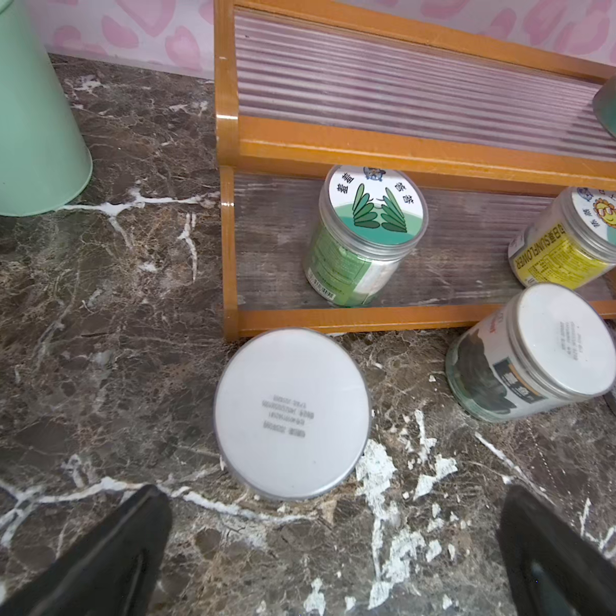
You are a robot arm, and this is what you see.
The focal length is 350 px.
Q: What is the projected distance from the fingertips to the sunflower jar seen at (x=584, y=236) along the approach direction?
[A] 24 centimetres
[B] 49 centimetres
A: [A] 24 centimetres
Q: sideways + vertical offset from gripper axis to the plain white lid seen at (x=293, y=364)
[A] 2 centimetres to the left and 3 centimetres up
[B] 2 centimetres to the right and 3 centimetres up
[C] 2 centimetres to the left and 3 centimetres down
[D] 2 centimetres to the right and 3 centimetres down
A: [C] 2 centimetres to the left and 3 centimetres down
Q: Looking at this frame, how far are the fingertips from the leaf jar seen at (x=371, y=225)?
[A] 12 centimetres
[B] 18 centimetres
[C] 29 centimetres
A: [B] 18 centimetres
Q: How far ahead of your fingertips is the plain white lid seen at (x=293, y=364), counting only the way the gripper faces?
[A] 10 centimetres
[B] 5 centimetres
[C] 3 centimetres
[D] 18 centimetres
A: [A] 10 centimetres
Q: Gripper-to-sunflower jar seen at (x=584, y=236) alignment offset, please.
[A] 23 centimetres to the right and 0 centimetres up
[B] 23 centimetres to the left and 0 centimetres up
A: [A] 23 centimetres to the right and 0 centimetres up
